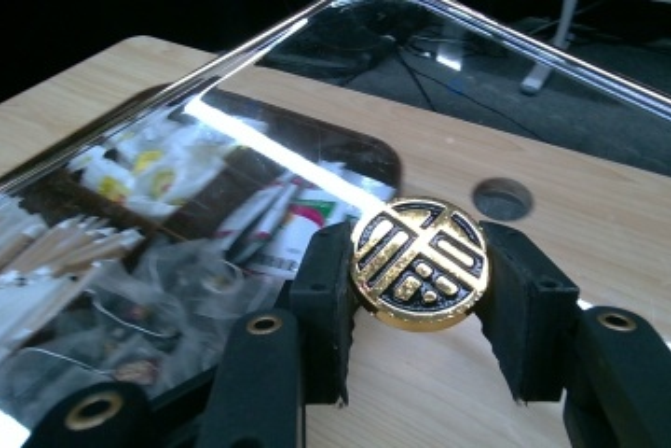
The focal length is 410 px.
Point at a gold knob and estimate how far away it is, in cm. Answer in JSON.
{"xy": [420, 266], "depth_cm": 8.7}
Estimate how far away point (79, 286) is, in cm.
22.9
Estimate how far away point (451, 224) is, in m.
0.09
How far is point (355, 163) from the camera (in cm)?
30.0
